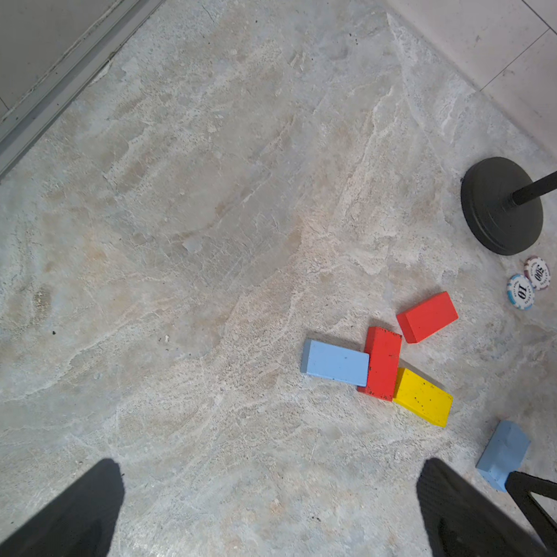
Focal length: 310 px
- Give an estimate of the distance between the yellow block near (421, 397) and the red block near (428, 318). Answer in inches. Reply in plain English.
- They're about 3 in apart.
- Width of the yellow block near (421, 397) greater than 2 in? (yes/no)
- No.
